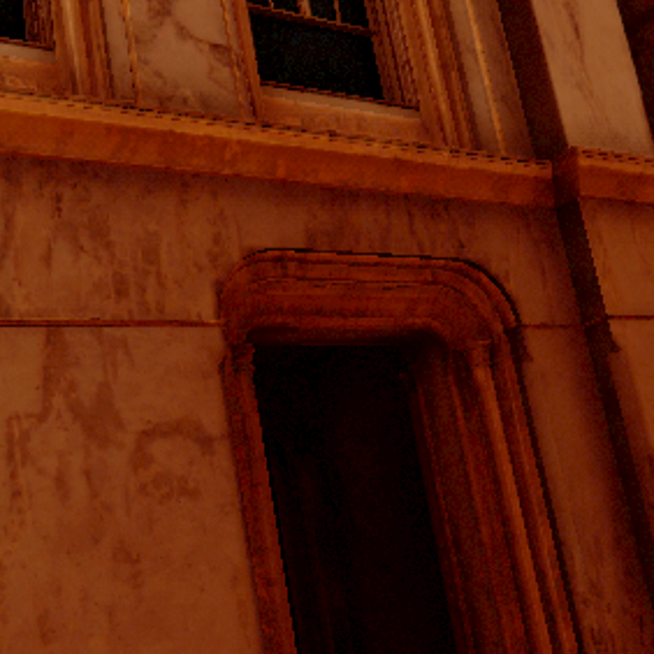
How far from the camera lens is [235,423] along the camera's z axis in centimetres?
327

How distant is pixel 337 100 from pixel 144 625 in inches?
124

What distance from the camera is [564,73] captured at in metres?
4.93

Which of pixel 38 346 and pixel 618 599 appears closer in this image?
pixel 38 346

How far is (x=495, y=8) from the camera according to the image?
517cm

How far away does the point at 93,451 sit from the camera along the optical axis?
277 centimetres

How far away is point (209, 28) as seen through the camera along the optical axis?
383 cm

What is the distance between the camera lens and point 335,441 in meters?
5.92

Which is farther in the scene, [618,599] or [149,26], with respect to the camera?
[618,599]

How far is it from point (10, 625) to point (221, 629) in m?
0.84

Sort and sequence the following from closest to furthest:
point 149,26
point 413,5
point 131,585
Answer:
point 131,585 < point 149,26 < point 413,5

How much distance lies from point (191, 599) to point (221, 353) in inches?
41.9

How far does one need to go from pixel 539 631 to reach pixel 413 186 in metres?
2.40

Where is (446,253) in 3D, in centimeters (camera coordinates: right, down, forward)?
(59, -35, 422)

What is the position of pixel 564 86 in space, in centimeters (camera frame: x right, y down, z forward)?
(131, -134, 489)

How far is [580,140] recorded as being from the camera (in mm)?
4802

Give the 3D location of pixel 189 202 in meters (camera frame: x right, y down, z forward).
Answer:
(-0.65, -0.54, 3.42)

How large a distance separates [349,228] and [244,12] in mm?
1318

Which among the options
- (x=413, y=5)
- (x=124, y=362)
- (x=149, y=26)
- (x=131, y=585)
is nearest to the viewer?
(x=131, y=585)

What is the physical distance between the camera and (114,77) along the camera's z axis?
3475 mm

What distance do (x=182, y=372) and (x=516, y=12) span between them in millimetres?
3295

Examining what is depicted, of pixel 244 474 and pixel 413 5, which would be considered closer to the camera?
pixel 244 474

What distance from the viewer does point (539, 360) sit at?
4339 mm
